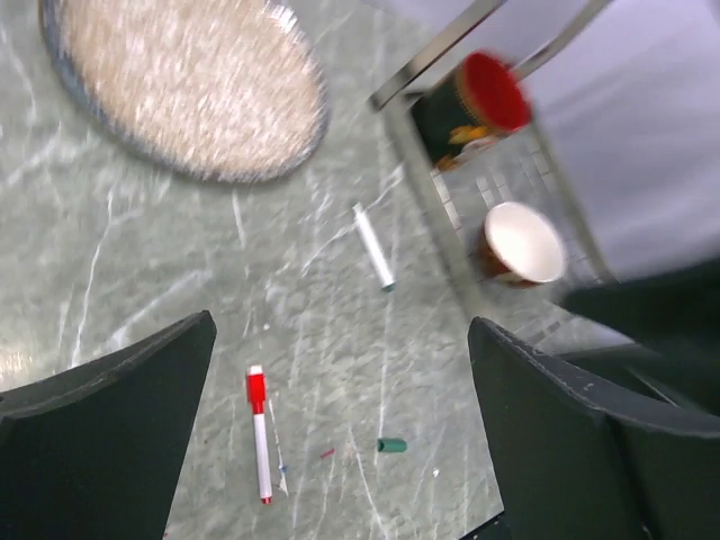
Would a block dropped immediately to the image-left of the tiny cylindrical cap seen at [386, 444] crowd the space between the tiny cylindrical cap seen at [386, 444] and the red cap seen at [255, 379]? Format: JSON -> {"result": "yes"}
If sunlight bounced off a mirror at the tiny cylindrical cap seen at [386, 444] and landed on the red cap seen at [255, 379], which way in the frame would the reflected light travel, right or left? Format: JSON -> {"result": "left"}
